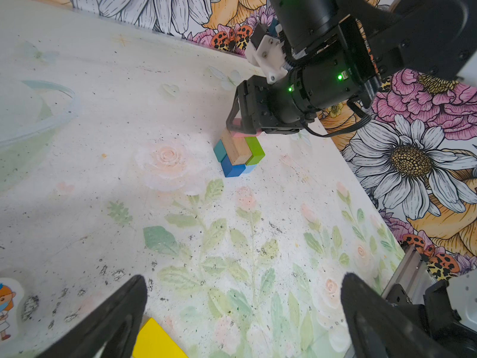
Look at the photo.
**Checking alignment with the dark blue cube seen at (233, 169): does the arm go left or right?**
Hmm, left.

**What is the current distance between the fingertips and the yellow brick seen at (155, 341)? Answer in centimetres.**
Distance is 18.3 cm.

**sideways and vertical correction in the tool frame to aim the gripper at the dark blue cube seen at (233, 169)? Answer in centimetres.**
Shift 1.7 cm left and 6.7 cm down.

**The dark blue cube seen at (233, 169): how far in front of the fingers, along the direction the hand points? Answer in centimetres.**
Roughly 26.0 cm.

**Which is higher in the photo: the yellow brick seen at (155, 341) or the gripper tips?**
The gripper tips are higher in the photo.

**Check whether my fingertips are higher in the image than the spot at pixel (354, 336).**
Yes.

